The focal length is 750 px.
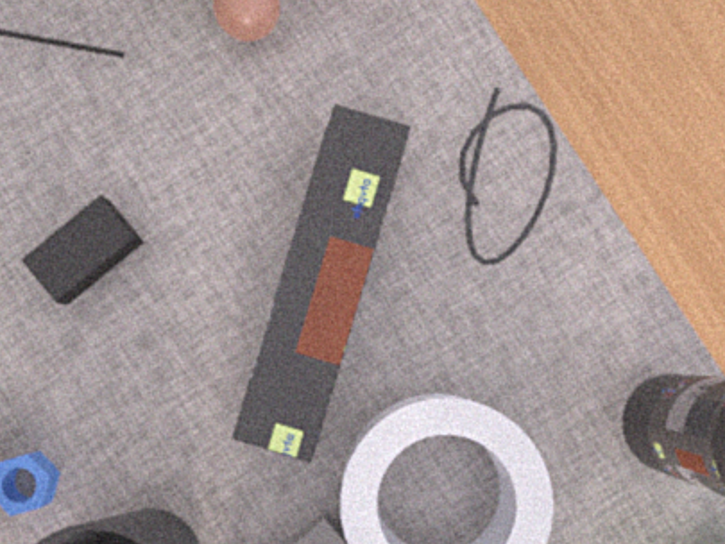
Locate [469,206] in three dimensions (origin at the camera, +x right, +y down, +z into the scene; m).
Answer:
(0.065, -0.040, 0.461)

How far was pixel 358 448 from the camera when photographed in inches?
15.79

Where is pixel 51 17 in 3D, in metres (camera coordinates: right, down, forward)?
(-0.196, -0.160, 0.477)

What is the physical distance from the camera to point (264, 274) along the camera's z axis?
460 mm

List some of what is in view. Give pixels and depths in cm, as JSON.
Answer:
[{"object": "block", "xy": [83, 251], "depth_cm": 44.0}, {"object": "box", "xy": [321, 283], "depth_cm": 42.0}]

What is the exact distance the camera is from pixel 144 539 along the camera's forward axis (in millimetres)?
344

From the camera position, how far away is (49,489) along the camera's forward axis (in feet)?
1.418

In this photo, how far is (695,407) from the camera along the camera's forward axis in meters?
0.364

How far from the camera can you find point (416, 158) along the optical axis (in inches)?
18.44

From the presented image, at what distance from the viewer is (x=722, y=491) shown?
34.6 cm

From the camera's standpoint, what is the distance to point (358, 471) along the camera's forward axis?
400 mm
